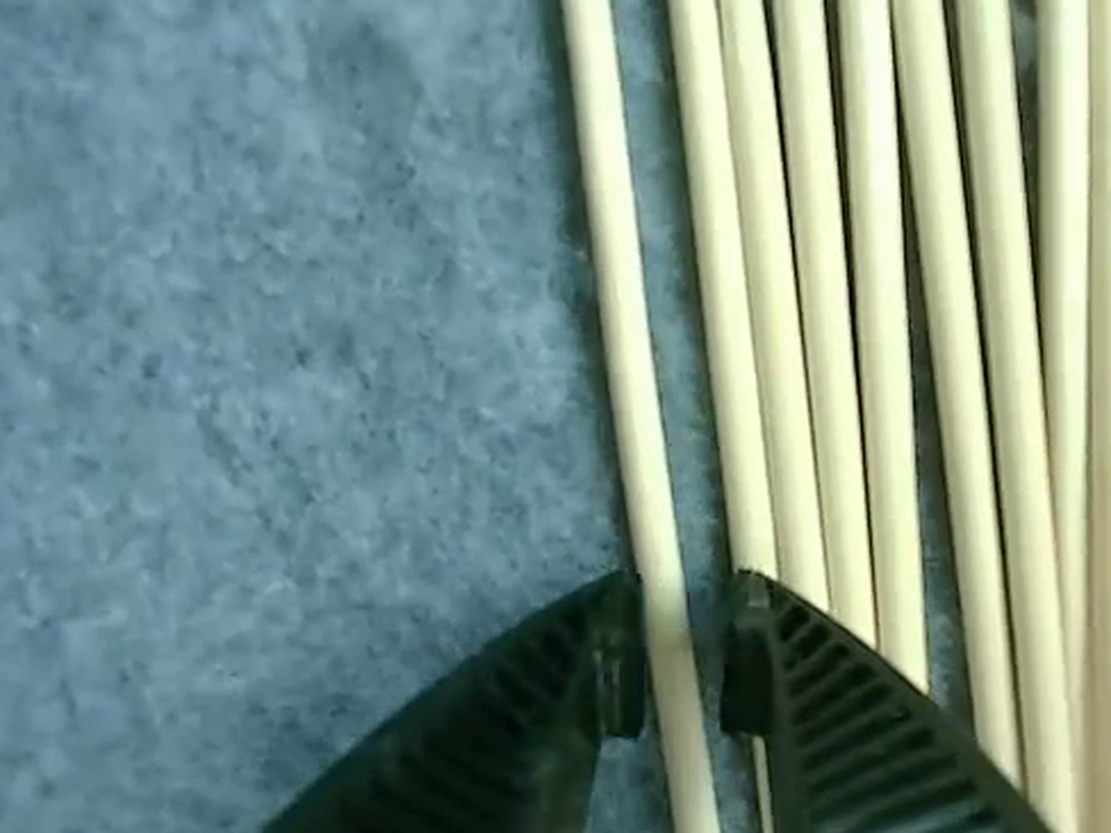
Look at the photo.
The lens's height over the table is 0.127 m.
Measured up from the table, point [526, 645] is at 0.019 m.
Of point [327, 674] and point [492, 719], point [492, 719] is higher.
